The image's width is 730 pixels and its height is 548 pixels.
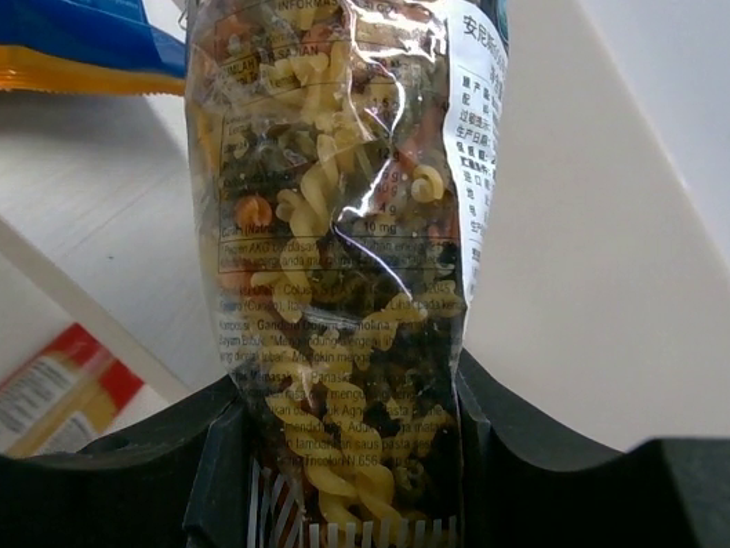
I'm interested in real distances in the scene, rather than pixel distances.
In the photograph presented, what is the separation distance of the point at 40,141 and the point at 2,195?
32 millimetres

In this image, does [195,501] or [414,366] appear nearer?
[195,501]

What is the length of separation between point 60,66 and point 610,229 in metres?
0.338

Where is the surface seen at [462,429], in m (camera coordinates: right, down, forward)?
(0.016, 0.025, 0.085)

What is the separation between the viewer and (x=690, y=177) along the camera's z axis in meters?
0.357

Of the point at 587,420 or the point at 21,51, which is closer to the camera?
the point at 21,51

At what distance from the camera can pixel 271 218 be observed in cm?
9.2

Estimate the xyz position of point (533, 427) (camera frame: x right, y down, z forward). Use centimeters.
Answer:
(2.6, 2.3, 8.2)

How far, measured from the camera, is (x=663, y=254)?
1.192ft

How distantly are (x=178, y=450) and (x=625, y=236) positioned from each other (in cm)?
37.2

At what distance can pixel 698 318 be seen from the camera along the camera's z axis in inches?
14.11

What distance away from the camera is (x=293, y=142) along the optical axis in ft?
0.302

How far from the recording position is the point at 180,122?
280mm

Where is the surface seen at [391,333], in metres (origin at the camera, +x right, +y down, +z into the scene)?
(0.004, 0.010, 0.089)

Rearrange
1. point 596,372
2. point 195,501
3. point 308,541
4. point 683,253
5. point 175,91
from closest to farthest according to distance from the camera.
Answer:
1. point 195,501
2. point 308,541
3. point 175,91
4. point 683,253
5. point 596,372

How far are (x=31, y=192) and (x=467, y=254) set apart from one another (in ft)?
0.587

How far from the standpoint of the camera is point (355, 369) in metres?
0.089

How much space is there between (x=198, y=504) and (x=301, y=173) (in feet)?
0.171

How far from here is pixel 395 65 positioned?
0.302ft

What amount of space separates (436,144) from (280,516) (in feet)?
0.224

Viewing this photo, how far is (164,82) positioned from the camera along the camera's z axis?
8.57 inches

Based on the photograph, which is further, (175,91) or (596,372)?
(596,372)

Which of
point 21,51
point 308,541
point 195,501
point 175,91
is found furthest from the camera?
point 175,91
